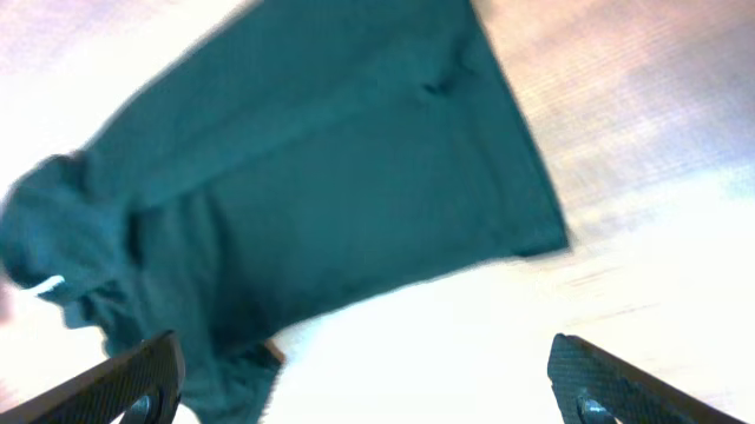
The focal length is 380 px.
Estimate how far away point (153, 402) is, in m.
0.08
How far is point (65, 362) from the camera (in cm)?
53.6
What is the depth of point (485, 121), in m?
0.30
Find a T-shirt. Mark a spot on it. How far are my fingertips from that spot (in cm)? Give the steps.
Where the fingertips would meet: at (373, 351), depth ≈ 9.5 cm
T-shirt: at (313, 172), depth ≈ 35.2 cm
Ahead = object depth - fingertip depth = 35.2 - 9.5 = 25.7 cm
Right of the fingertips ≈ -5.5 cm
Down from the fingertips ≈ -7.0 cm
Straight-line distance = √(ahead² + right² + down²) = √(25.7² + (-5.5)² + (-7.0)²) = 27.2 cm
